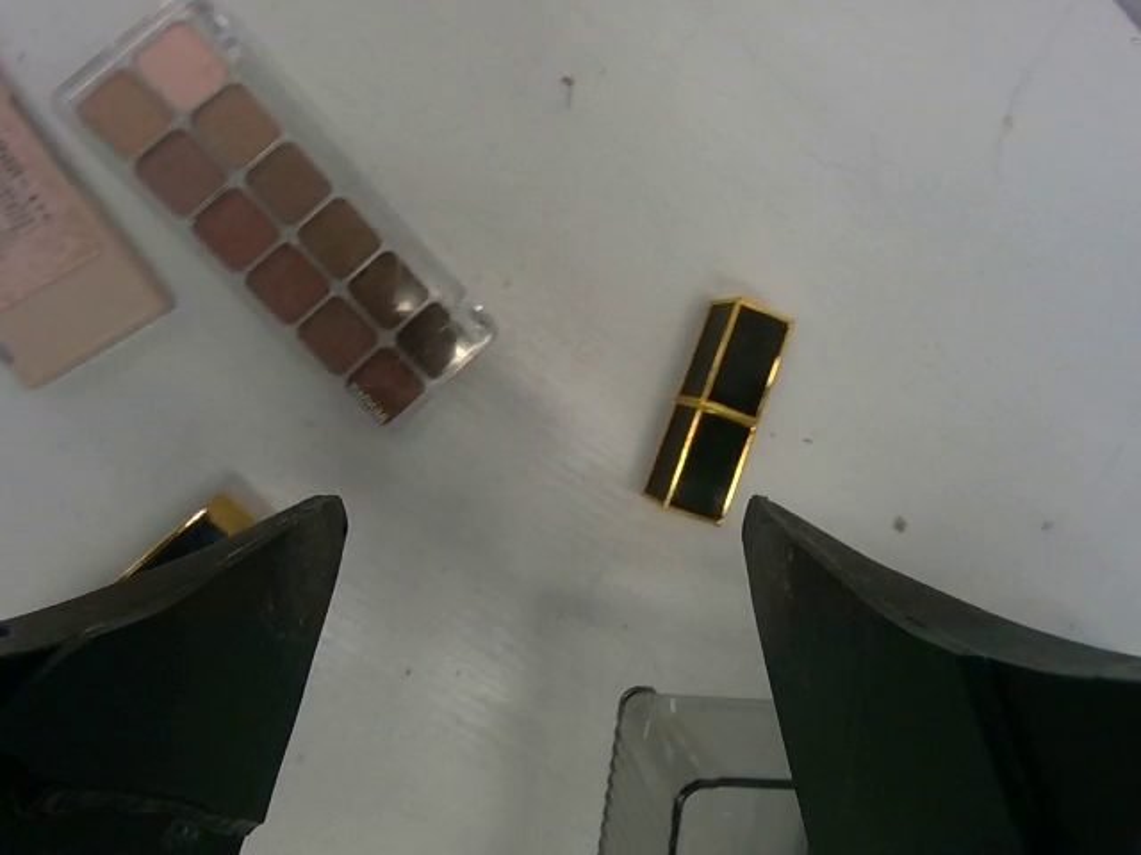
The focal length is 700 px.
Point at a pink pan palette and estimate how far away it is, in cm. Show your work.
Position in the image: (184, 111)
Opposite edges: (215, 267), (344, 156)
Apparent span = √((344 − 215)² + (267 − 156)²) = 170 px
Physical span ≈ 5.1 cm
Depth = focal length × physical span / apparent span = 700 × 5.1 / 170 = 21.0 cm
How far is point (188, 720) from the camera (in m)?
0.09
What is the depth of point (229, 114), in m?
0.20
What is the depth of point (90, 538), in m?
0.21
